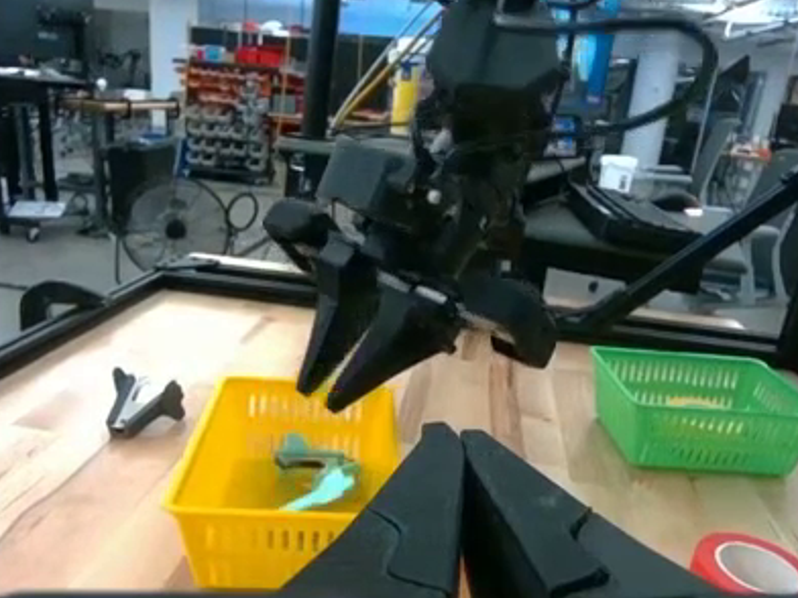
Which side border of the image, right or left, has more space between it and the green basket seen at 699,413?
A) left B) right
A)

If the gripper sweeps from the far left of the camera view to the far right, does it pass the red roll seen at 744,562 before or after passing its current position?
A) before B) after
B)

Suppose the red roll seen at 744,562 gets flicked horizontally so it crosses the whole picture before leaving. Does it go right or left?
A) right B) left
B)

